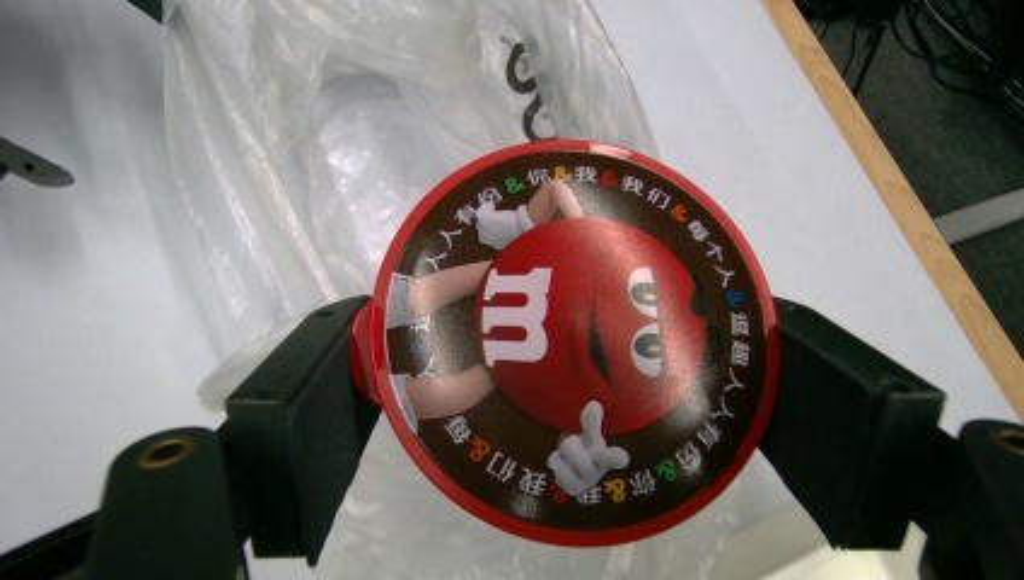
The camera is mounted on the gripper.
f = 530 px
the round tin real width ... 6 cm
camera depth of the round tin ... 8 cm
